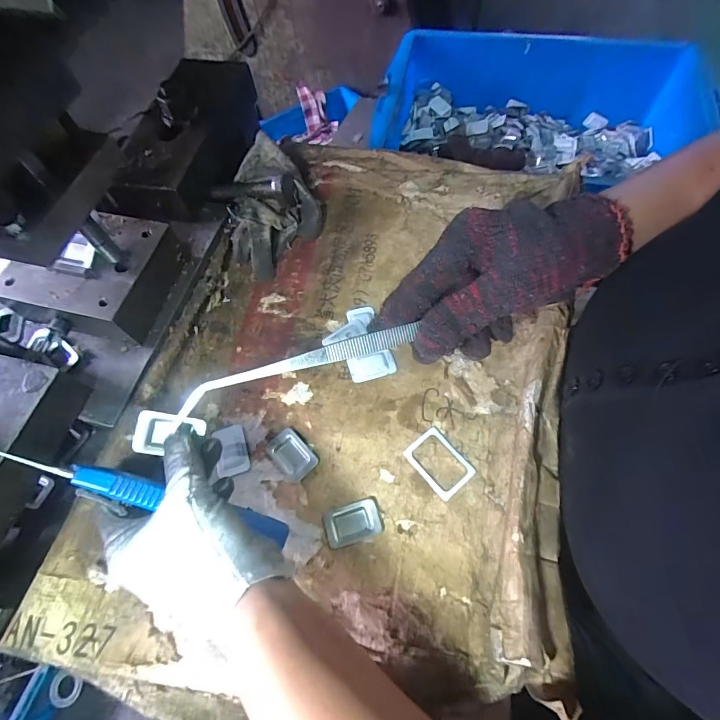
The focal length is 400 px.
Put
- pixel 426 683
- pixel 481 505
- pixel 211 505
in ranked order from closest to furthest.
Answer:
pixel 211 505
pixel 426 683
pixel 481 505

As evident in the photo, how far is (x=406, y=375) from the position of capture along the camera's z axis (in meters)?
0.35

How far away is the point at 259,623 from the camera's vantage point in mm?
191

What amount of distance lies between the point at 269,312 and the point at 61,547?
0.24m

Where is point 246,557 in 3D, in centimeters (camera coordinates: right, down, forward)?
(-5.8, 10.0, 20.6)

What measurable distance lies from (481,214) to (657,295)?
116 mm

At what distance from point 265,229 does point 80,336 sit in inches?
7.50

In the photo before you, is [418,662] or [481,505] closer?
[418,662]

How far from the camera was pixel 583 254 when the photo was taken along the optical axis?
0.25 metres

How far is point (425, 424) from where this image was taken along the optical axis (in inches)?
13.18

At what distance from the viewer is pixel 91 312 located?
0.32 metres

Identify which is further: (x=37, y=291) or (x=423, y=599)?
(x=37, y=291)

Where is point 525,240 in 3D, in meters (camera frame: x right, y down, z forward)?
(0.099, -0.072, 0.243)

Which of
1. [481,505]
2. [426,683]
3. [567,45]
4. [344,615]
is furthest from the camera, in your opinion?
[567,45]

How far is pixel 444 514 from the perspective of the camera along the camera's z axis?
302mm

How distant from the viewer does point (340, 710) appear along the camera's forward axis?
0.18 m

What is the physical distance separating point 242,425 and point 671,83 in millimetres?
900

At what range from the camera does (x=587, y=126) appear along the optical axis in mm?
772

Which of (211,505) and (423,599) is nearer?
(211,505)

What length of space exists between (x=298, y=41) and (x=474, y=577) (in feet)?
5.69

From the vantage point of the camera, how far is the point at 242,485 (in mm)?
315

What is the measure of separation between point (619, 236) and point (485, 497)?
0.669 feet

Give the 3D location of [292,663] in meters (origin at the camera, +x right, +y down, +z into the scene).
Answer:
(-0.031, 0.141, 0.187)
